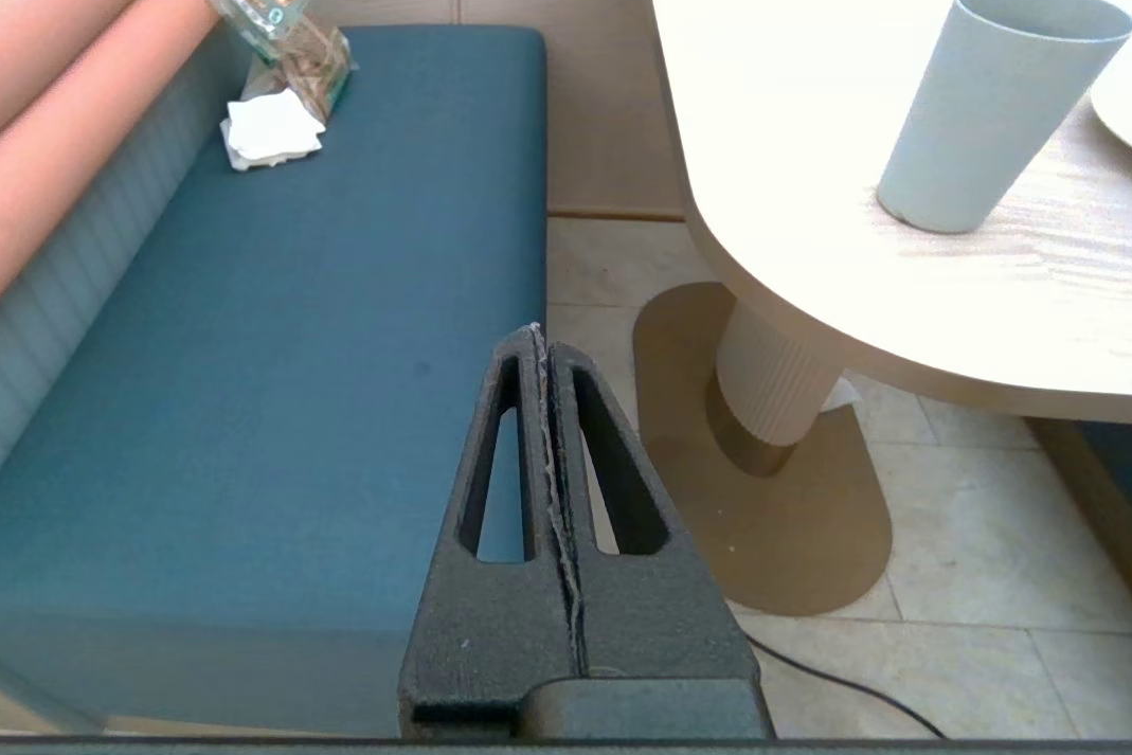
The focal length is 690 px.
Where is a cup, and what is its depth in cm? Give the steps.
Position in the image: (992, 110)
Edges: (932, 54), (1046, 143)
Apparent size = sqrt((1046 - 932)^2 + (143 - 54)^2) = 145 px
Physical size ≈ 7.4 cm
Distance from the camera = focal length * physical size / apparent size = 690 * 7.4 / 145 = 35.2 cm
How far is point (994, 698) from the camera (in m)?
0.927
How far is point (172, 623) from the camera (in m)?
0.585
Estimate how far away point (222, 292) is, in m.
0.824
